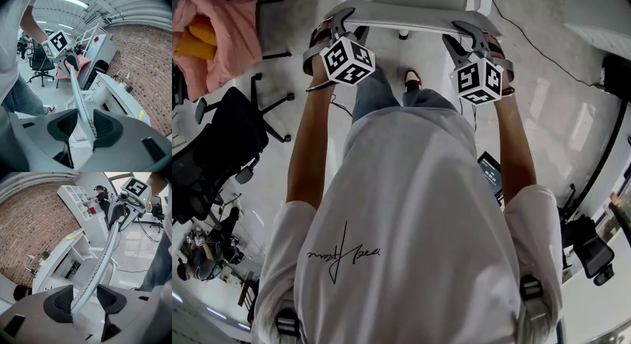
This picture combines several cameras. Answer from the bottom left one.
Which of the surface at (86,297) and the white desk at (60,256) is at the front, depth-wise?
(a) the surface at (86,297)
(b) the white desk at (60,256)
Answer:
(a)
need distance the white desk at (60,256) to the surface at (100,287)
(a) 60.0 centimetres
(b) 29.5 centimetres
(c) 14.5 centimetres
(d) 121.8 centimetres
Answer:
(a)
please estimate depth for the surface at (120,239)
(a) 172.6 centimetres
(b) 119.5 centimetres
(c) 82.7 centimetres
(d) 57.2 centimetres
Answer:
(b)
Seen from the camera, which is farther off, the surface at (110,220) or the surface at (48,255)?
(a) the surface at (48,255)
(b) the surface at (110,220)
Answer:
(a)
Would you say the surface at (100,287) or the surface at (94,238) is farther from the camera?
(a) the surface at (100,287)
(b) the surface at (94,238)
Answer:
(b)
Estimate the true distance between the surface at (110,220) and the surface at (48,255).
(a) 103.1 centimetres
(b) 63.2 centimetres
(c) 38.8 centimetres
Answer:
(a)
